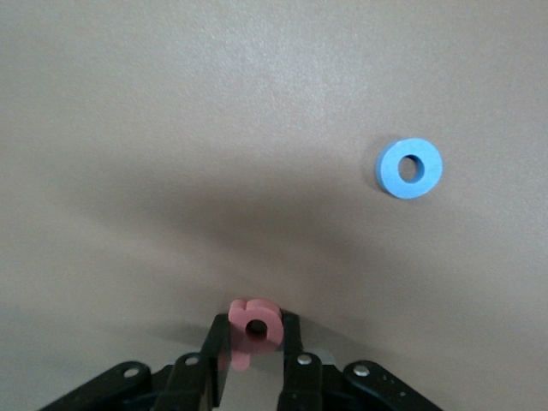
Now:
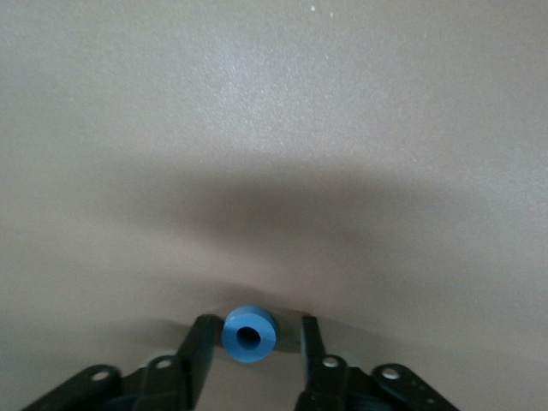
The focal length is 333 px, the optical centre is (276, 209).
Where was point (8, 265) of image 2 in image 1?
[146, 57]
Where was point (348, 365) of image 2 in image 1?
on the gripper
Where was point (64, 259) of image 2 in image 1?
[211, 58]
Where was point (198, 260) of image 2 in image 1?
[364, 77]
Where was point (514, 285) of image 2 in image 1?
out of view
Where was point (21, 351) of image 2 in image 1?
[142, 165]
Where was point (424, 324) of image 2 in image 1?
out of view
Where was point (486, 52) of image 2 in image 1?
out of view
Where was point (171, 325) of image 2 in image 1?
[318, 153]
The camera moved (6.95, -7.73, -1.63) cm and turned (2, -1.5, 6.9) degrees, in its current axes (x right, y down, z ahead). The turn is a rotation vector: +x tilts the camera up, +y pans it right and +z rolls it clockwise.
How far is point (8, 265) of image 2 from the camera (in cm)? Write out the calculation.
Same point in image 1: (146, 57)
Lens distortion: small
Without the rotation = (146, 57) rotated by (-2, 1.5, -6.9) degrees = (142, 88)
Shift in y = 88 − 265 = -177 px
Pixels from centre = 88 − 209 = -121 px
Depth = (focal length × move down − pixels from centre × move ahead) ÷ shift = (333 × (-7.73) − (-121) × (-1.63)) ÷ (-177) = (-2574.09 − 197.23) ÷ (-177) = -2771.32 ÷ (-177) = 15.7 cm
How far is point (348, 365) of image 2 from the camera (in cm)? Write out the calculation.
Same point in image 1: it moves with the camera, so can't triangulate
Depth ≈ 11.7 cm
